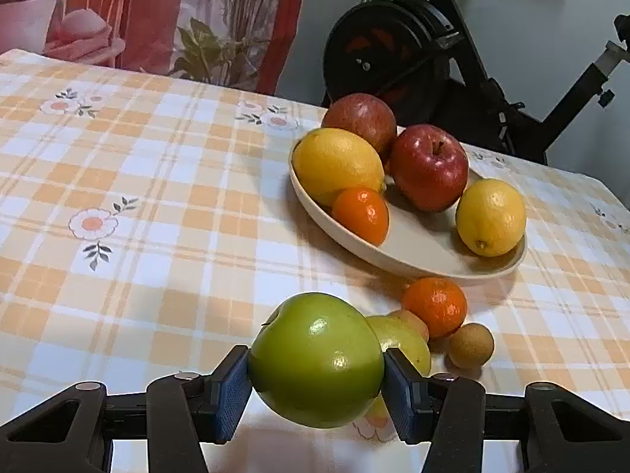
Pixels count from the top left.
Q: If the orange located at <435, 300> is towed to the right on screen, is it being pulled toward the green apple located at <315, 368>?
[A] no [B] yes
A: A
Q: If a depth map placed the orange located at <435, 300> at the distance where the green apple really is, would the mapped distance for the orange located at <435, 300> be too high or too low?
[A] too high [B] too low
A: B
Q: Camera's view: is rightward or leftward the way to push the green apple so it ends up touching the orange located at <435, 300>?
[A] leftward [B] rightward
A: B
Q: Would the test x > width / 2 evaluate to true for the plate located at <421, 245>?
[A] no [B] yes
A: B
